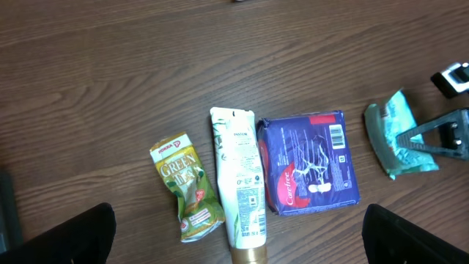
Operator: Judging by the image, how wide do you think the purple pack is in cm?
Robot: 11.9 cm.
Operator: I'd like the distance from the camera to the purple pack. In cm, please.
Robot: 30.6 cm.
Operator: Give me the depth of the teal packet @ (x=390, y=120). In cm, please.
Robot: 34.6 cm.
Operator: What's the z-distance of the green packet @ (x=201, y=215) from the camera in cm?
Robot: 28.1 cm.
